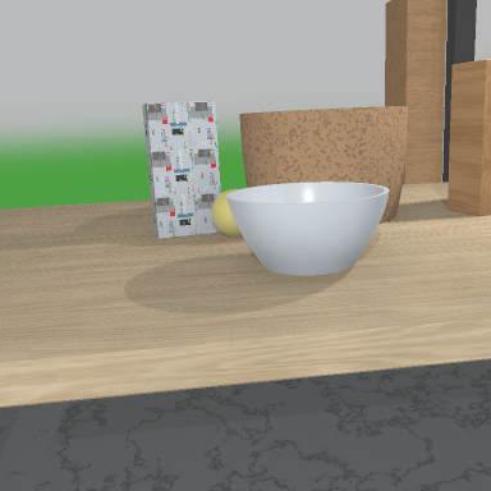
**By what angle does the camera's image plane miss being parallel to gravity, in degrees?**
13°

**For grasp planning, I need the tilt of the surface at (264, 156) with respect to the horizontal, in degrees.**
87°

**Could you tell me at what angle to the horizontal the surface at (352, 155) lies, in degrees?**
87°

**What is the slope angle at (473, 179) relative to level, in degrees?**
90°

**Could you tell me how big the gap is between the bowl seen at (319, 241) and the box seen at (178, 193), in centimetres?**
11.4 cm

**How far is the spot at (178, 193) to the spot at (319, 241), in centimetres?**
25.8 cm

